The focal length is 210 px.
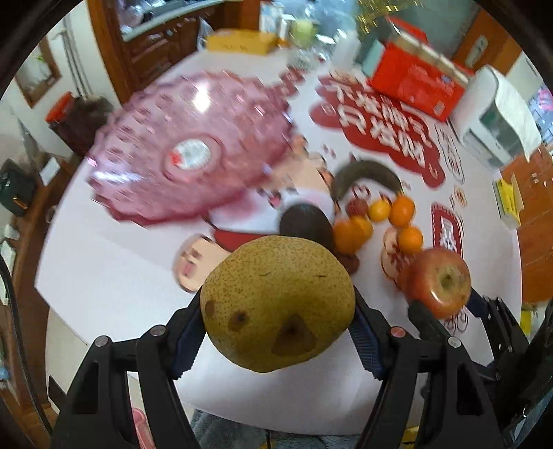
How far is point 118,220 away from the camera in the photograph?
16.6 centimetres

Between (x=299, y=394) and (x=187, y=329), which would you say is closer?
(x=187, y=329)

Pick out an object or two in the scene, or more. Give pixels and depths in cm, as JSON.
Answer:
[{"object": "pear", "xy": [278, 304], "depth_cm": 7.2}, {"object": "pink bowl", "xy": [186, 152], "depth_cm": 27.9}]

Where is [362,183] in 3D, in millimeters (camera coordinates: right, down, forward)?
(133, -78, 300)

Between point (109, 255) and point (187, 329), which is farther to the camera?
point (109, 255)

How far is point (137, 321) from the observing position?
20.0cm

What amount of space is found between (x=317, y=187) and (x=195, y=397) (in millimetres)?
315

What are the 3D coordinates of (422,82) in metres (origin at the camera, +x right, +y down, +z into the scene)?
(0.377, -0.388, 0.338)

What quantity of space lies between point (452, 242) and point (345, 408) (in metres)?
0.33

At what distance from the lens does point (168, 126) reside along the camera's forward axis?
28.0 centimetres

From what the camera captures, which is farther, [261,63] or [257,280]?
[261,63]

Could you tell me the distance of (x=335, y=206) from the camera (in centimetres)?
28.0

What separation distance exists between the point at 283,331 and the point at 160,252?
21.2 centimetres

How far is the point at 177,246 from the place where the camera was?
23.7 centimetres

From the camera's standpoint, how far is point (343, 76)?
42.5 centimetres

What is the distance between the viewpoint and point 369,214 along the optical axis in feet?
0.88

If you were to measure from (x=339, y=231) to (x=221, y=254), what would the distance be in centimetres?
13.6

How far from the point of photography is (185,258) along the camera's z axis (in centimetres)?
23.4
